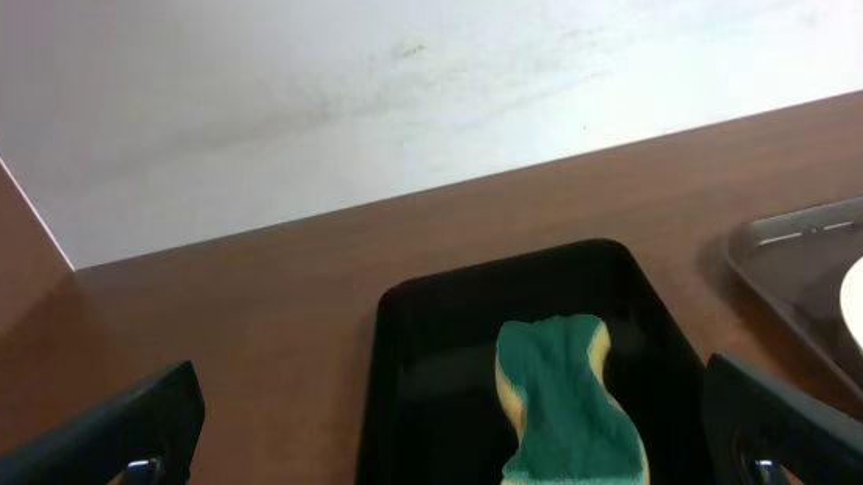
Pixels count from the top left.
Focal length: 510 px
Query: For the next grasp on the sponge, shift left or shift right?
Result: Right
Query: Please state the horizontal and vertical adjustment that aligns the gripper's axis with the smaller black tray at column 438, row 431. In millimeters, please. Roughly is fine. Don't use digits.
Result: Ten millimetres left and one hundred ninety-five millimetres down
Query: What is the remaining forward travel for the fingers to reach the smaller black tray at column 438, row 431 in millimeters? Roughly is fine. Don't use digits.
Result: One hundred fifty-two millimetres
